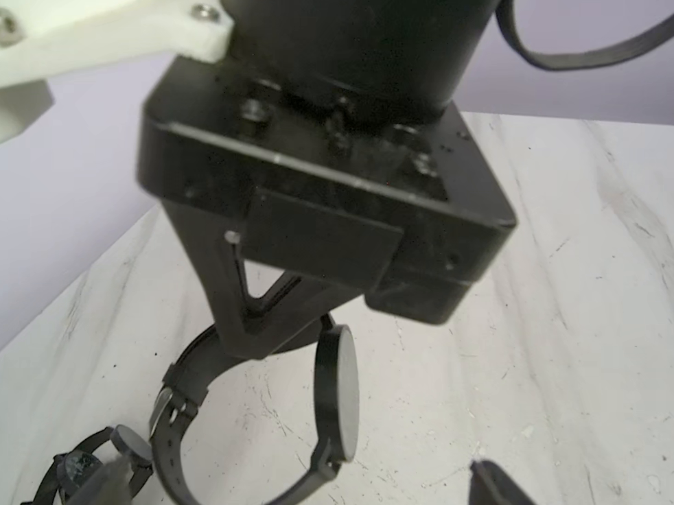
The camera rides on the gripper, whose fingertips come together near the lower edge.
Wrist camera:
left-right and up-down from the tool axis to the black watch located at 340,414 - 1.2 cm right; 4.1 cm down
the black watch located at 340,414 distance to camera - 16.2 cm
